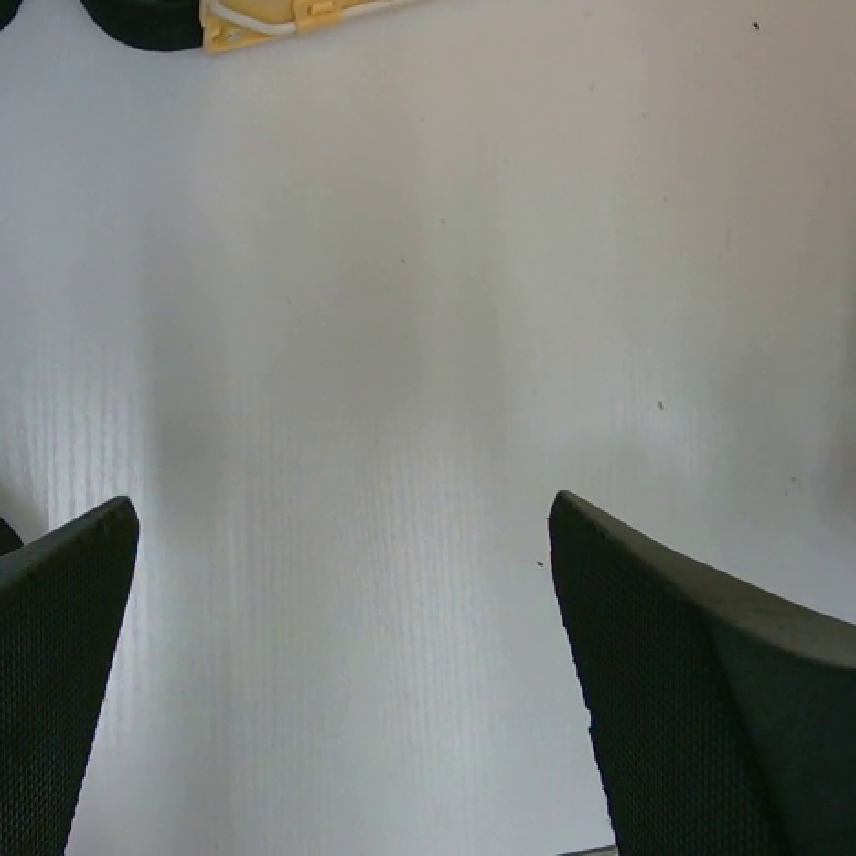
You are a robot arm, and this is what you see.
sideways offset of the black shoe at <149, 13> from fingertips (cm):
left: 7.2
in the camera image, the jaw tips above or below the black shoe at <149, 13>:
below
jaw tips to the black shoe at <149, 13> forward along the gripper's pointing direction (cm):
20.9
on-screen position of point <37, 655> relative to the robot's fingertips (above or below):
below
